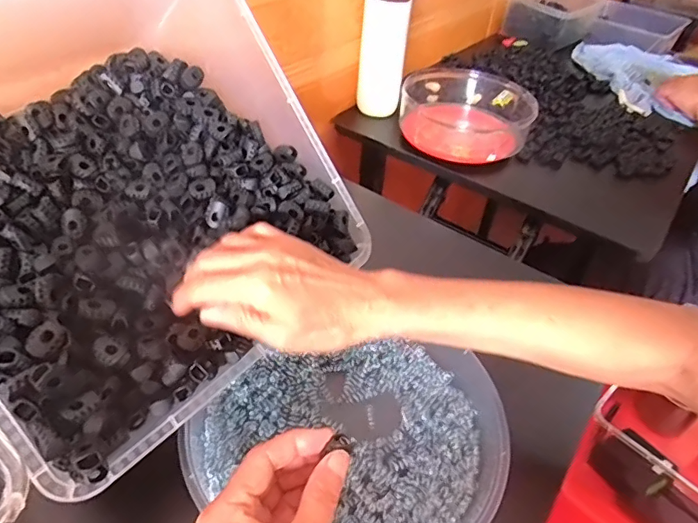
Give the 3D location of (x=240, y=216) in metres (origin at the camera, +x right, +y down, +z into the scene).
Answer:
(-0.086, -0.036, 0.404)

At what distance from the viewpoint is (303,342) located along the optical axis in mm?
325

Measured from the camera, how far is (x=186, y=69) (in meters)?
0.46

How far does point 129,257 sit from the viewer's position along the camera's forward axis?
0.37 meters

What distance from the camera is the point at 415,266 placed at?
654 mm

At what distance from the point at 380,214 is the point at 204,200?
0.28m

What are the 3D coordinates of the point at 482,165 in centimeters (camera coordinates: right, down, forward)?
(19.4, -14.0, 73.6)

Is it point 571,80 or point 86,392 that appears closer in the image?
point 86,392

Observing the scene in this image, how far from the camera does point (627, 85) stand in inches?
39.50

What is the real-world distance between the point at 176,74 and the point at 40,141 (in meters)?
0.12

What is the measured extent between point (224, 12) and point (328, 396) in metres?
0.33

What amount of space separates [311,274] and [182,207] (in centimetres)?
14.6

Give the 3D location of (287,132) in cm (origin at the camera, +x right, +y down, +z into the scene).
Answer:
(-5.4, -11.2, 44.0)

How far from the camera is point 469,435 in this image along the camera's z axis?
40.0cm

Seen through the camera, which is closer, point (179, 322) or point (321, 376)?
point (179, 322)

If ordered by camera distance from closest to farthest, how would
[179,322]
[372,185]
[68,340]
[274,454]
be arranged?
[274,454] < [68,340] < [179,322] < [372,185]

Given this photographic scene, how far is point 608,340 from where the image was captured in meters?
0.33

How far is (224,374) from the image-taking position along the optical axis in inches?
13.75

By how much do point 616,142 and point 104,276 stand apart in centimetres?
77.7

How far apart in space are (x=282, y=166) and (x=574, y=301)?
0.859 feet

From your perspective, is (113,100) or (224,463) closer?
(224,463)

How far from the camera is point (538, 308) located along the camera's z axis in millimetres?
336

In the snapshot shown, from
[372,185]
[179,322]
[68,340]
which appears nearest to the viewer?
[68,340]
